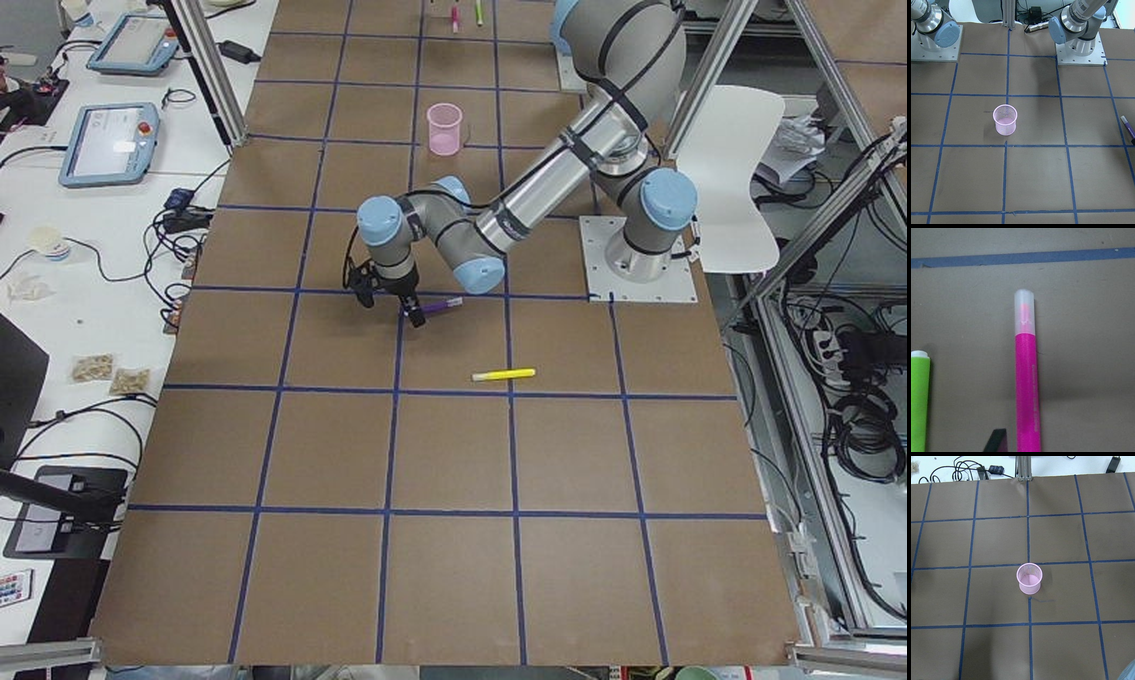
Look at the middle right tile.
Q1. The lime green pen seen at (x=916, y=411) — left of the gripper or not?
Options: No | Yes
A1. Yes

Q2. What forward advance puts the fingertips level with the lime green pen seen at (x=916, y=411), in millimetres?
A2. 22 millimetres

